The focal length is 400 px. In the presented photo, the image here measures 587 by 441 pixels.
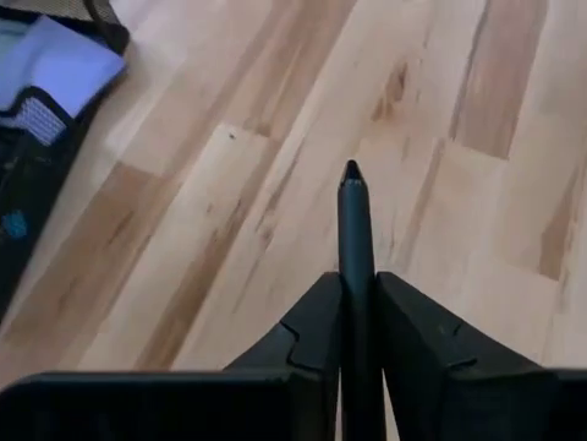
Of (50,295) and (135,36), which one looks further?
(135,36)

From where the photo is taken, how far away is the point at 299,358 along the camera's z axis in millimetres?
61

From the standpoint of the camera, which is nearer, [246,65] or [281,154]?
[281,154]

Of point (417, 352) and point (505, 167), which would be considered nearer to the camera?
point (417, 352)

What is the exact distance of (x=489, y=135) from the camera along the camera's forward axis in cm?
24.2

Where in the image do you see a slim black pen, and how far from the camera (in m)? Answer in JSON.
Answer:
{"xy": [354, 233], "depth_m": 0.107}

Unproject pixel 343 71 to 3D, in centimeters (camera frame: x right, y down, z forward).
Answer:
(3.4, -10.0, 26.5)

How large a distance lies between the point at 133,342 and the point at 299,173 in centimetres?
12.9

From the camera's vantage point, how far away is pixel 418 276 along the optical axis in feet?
0.699

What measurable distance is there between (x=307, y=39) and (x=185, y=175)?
12.8 cm

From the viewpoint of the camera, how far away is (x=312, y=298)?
86 millimetres

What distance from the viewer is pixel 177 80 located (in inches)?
10.62

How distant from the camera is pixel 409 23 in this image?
277 mm

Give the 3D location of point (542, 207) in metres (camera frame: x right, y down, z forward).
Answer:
(0.148, -0.008, 0.222)

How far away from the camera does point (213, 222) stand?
9.12 inches

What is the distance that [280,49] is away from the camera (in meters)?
0.274

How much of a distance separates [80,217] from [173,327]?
0.087m

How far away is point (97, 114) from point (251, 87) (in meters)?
0.099
